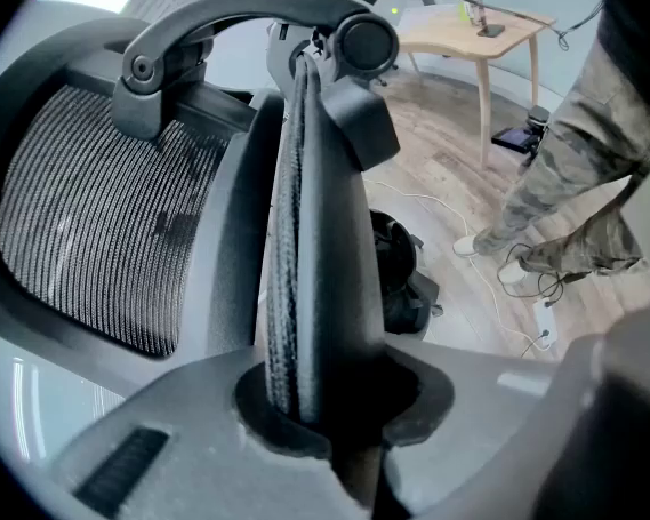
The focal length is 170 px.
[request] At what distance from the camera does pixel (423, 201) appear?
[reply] 38.2 in
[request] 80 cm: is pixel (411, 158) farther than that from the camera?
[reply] yep
